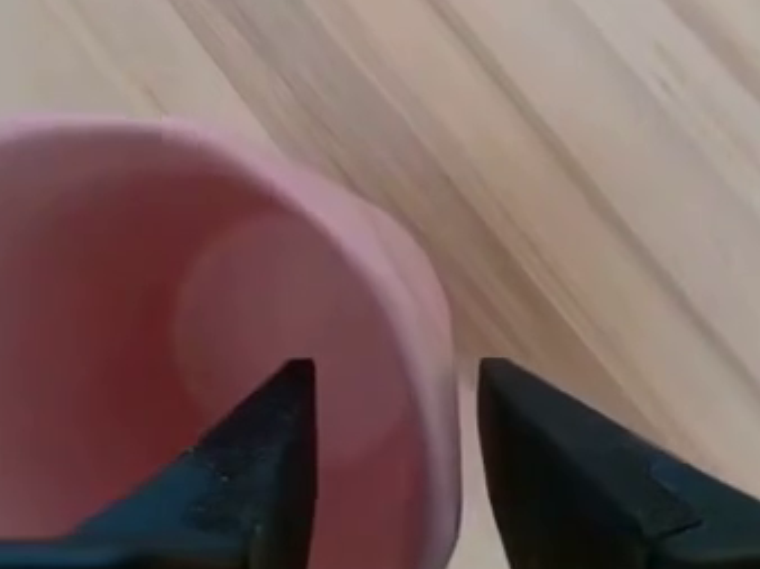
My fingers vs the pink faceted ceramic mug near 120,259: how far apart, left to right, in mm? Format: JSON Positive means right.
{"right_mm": -54}
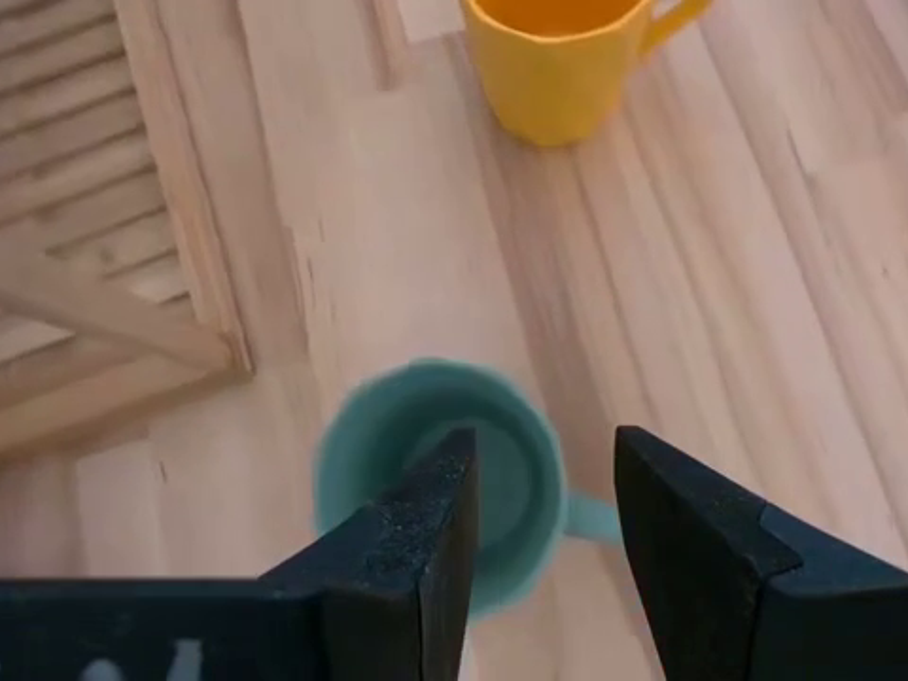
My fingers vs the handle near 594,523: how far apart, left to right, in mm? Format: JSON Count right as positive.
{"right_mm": 25}
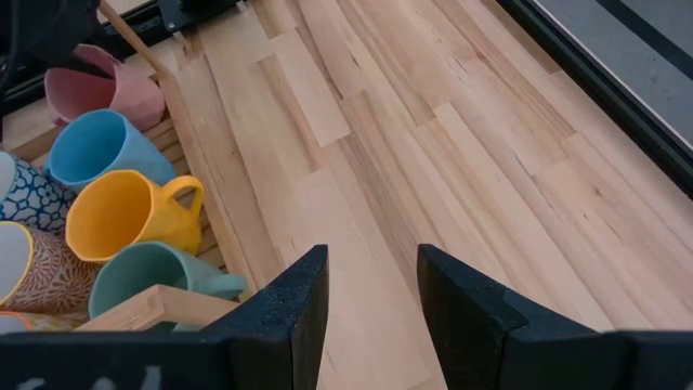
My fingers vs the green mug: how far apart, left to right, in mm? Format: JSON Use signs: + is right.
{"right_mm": -184}
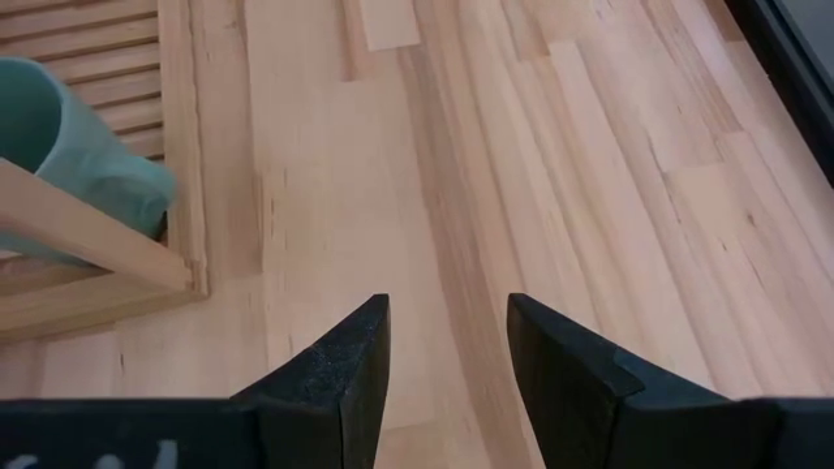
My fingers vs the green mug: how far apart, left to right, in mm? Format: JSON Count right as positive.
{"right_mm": -166}
